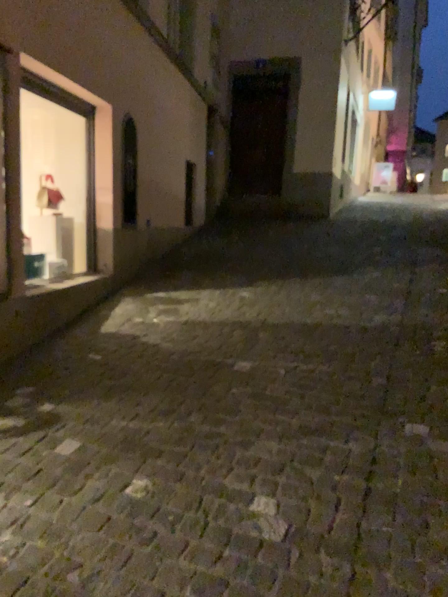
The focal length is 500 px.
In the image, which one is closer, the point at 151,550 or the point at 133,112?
the point at 151,550

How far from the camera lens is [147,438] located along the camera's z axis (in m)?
2.24

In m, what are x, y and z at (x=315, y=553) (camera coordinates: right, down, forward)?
(0.30, 0.84, 1.63)

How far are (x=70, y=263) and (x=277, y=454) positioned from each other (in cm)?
295

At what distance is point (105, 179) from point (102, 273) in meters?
0.86

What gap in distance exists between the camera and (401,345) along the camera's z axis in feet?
10.9

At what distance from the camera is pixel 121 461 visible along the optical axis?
2.06 metres

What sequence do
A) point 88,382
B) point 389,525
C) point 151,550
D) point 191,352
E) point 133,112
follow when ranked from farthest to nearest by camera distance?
point 133,112 → point 191,352 → point 88,382 → point 389,525 → point 151,550

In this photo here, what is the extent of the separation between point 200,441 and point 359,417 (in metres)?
0.79

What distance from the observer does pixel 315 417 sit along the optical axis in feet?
7.99

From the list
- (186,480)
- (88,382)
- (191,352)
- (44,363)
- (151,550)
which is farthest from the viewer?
(191,352)

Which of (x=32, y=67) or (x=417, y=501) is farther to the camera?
(x=32, y=67)

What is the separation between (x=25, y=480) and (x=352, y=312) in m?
2.76

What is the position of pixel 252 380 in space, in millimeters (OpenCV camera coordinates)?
(162, 496, 2824)

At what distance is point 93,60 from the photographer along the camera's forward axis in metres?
4.04

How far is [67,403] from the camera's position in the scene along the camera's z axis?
2.52 metres

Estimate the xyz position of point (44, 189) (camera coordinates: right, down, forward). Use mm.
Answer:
(-1555, -897, 4375)

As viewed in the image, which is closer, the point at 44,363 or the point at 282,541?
the point at 282,541

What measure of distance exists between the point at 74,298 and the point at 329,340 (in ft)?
6.38

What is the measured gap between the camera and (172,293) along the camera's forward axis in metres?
4.47

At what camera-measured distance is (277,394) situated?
266cm

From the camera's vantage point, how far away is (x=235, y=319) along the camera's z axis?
12.5ft

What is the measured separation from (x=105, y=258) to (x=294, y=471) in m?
3.17
